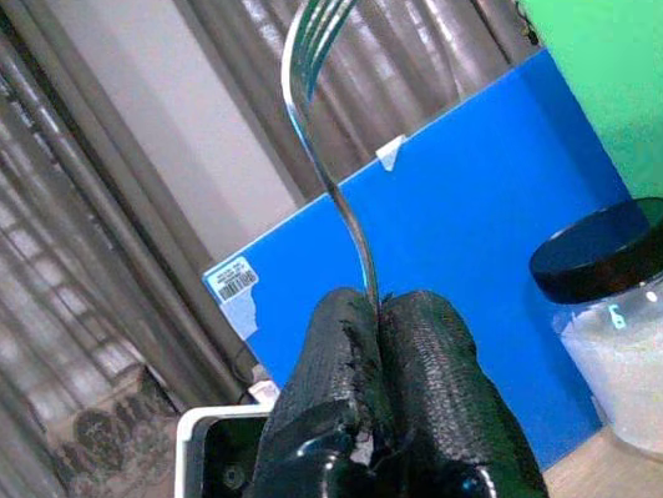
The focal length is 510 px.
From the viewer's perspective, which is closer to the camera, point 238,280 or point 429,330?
point 429,330

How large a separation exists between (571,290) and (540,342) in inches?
3.99

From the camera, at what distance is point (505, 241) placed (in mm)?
418

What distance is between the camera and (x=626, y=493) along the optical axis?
34.3 cm

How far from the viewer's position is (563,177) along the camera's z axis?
16.64 inches

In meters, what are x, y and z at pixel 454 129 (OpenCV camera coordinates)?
(0.104, -0.101, 0.423)

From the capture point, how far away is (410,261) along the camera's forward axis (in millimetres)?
413

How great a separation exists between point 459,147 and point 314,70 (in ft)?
1.124

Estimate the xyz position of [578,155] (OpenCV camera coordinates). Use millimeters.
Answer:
(210, -79, 424)

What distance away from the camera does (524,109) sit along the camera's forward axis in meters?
0.426

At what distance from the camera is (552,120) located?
1.396 ft

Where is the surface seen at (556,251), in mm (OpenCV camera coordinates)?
(163, 2, 362)

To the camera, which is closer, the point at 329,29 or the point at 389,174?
the point at 329,29

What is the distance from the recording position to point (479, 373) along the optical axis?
0.068m

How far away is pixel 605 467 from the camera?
37.4cm

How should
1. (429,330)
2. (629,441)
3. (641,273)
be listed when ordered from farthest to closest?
(629,441) → (641,273) → (429,330)

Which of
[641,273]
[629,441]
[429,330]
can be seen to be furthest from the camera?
[629,441]

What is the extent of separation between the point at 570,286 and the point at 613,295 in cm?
2.5

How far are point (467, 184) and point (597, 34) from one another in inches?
5.54

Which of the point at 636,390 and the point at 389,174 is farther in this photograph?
the point at 389,174

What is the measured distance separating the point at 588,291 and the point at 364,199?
18.2 cm

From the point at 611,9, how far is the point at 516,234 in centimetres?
17.5

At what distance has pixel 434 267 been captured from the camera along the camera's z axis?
41.4 cm
